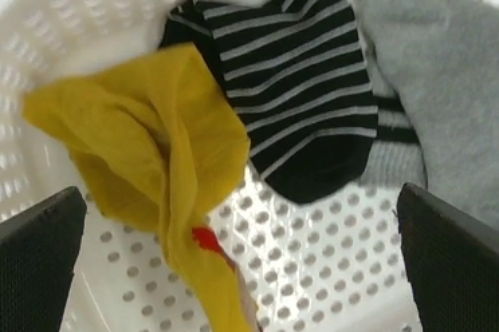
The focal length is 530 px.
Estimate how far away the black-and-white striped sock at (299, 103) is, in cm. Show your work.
Physical span ~ 10.8 cm
Edges: (244, 6), (345, 184)
Span in the image = sqrt((345 - 244)**2 + (184 - 6)**2) = 205 px
Distance = focal length * physical span / span in the image = 530 * 10.8 / 205 = 27.9 cm
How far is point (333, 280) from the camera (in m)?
0.29
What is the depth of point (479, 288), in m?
0.10
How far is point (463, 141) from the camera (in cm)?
29.5
